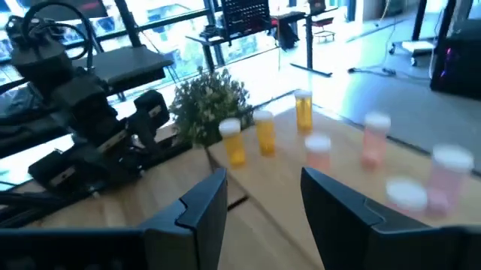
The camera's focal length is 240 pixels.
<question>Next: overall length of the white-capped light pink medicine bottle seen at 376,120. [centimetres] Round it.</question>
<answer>7cm</answer>
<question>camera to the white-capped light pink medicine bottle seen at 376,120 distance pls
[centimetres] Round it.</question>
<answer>26cm</answer>
